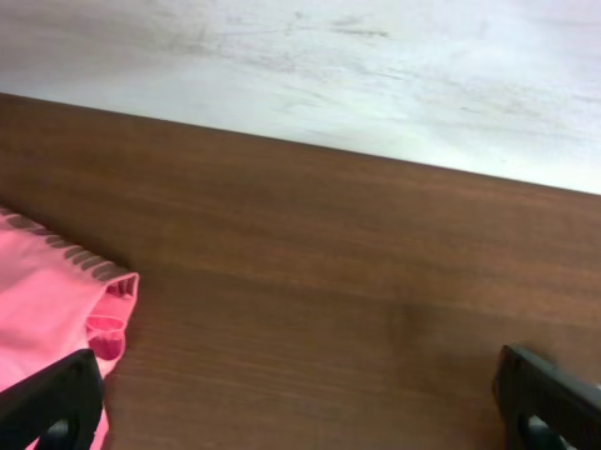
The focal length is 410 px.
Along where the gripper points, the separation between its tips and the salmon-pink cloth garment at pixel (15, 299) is 7in.
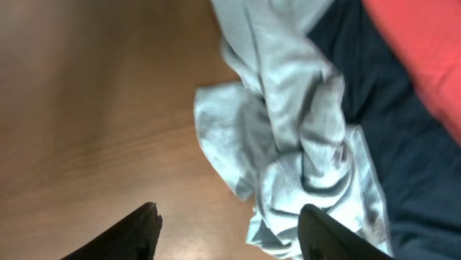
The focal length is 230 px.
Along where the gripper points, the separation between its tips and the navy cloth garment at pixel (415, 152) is 4in.
